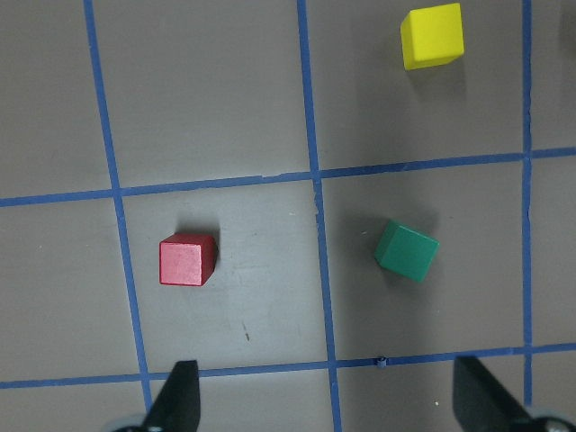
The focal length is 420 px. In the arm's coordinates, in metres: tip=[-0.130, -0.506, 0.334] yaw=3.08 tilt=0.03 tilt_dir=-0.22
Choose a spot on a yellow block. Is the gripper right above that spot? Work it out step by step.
Yellow block: at (430, 31)
Where the gripper would land: (312, 235)
Offset right in the picture ≈ 0.118 m
Offset up in the picture ≈ 0.211 m
Picture right, in the arm's axes = (cos(yaw), sin(yaw)) = (cos(3.08), sin(3.08)) = (-0.998, 0.062)
Picture up, in the arm's axes = (-sin(yaw), cos(yaw)) = (-0.062, -0.998)
Move = offset right · picture right + offset up · picture up = 0.118 · (-0.998, 0.062) + 0.211 · (-0.062, -0.998) = (-0.131, -0.203) m
Goal = tip + move = (-0.130, -0.506) + (-0.131, -0.203) = (-0.261, -0.709) m
Length of the move = √((-0.131)² + (-0.203)²) = 0.242 m
Lined up (within 0.02 m)? 0.242 ≥ 0.02, so no
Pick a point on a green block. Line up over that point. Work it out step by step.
Green block: at (405, 251)
Where the gripper would land: (312, 235)
Offset right in the picture ≈ 0.098 m
Offset up in the picture ≈ -0.011 m
Picture right, in the arm's axes = (cos(yaw), sin(yaw)) = (cos(3.08), sin(3.08)) = (-0.998, 0.062)
Picture up, in the arm's axes = (-sin(yaw), cos(yaw)) = (-0.062, -0.998)
Move = offset right · picture right + offset up · picture up = 0.098 · (-0.998, 0.062) + (-0.011) · (-0.062, -0.998) = (-0.097, 0.017) m
Goal = tip + move = (-0.130, -0.506) + (-0.097, 0.017) = (-0.227, -0.489) m
Length of the move = √((-0.097)² + 0.017²) = 0.098 m
Lined up before moving (within 0.02 m)? 0.098 ≥ 0.02, so no
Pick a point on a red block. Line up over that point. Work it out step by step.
Red block: at (186, 254)
Where the gripper would land: (312, 235)
Offset right in the picture ≈ -0.138 m
Offset up in the picture ≈ -0.011 m
Picture right, in the arm's axes = (cos(yaw), sin(yaw)) = (cos(3.08), sin(3.08)) = (-0.998, 0.062)
Picture up, in the arm's axes = (-sin(yaw), cos(yaw)) = (-0.062, -0.998)
Move = offset right · picture right + offset up · picture up = -0.138 · (-0.998, 0.062) + (-0.011) · (-0.062, -0.998) = (0.138, 0.002) m
Goal = tip + move = (-0.130, -0.506) + (0.138, 0.002) = (0.008, -0.504) m
Length of the move = √(0.138² + 0.002²) = 0.138 m
Lined up before moving (within 0.02 m)? 0.138 ≥ 0.02, so no
